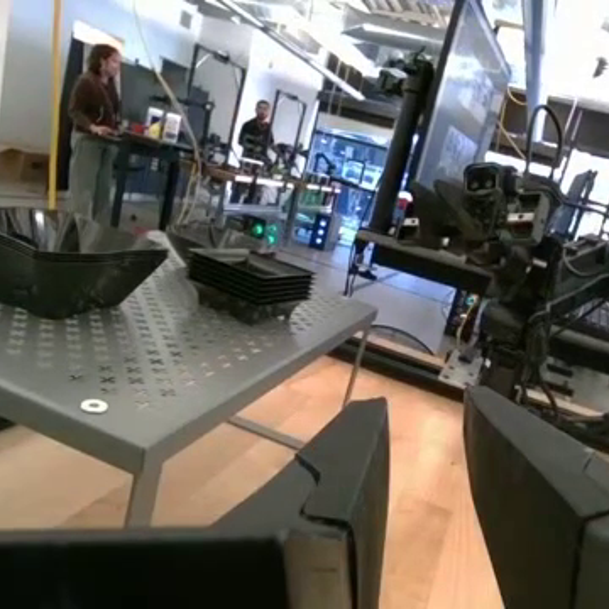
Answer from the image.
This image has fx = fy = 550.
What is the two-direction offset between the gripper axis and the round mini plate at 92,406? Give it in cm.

Left 11.1 cm and down 4.5 cm

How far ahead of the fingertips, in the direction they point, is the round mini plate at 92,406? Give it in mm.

77 mm

